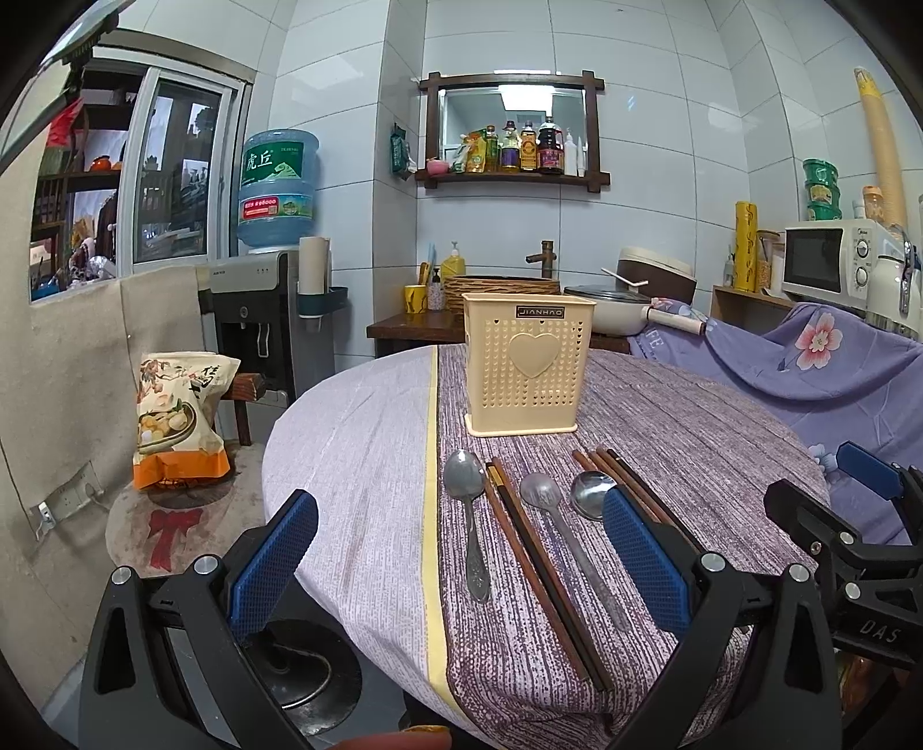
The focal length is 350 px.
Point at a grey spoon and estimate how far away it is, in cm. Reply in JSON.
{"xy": [591, 485], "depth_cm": 27.1}
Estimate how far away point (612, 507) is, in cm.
10.1
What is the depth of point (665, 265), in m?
1.021
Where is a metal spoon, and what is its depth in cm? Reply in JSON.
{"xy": [462, 472], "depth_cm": 30.1}
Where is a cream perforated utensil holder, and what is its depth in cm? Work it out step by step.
Pixel: (526, 342)
Endpoints: (467, 364), (584, 364)
Size in pixels = 584 − 467 = 117 px
Real size ≈ 13.2 cm
Distance = focal length × real size / size in pixels = 350 × 13.2 / 117 = 39.5 cm
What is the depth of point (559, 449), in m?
0.374
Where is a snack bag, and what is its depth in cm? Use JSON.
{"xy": [180, 389], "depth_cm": 44.9}
